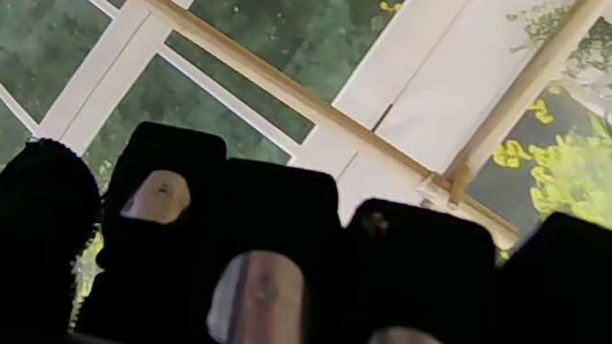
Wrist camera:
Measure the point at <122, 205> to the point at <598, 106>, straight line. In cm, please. 47.5cm.
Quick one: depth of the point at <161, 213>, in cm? 10.0cm.
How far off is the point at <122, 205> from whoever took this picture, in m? 0.100m.
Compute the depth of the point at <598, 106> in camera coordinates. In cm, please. 48.0cm.
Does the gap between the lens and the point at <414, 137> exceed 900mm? No.
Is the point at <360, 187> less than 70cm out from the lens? Yes.
